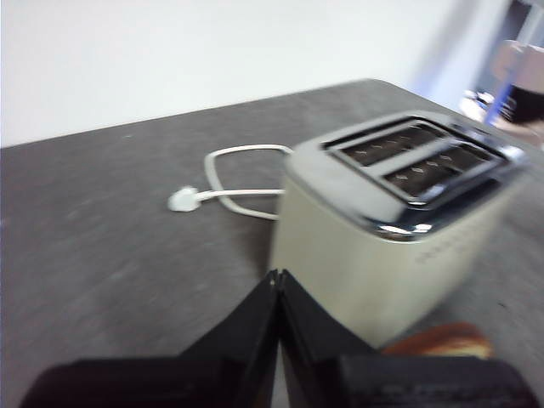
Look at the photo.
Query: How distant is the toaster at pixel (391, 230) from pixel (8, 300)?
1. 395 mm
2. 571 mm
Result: 1. 395 mm
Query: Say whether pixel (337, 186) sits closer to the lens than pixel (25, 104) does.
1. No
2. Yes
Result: 2. Yes
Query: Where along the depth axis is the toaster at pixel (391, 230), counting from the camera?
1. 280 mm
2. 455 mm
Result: 1. 280 mm
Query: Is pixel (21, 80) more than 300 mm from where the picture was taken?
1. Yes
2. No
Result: 1. Yes
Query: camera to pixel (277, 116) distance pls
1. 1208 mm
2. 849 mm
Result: 2. 849 mm
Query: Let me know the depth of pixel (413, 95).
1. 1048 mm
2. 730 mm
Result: 1. 1048 mm
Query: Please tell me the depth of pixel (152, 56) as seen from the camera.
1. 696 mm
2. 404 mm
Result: 1. 696 mm
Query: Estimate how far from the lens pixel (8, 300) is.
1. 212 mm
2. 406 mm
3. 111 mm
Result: 2. 406 mm
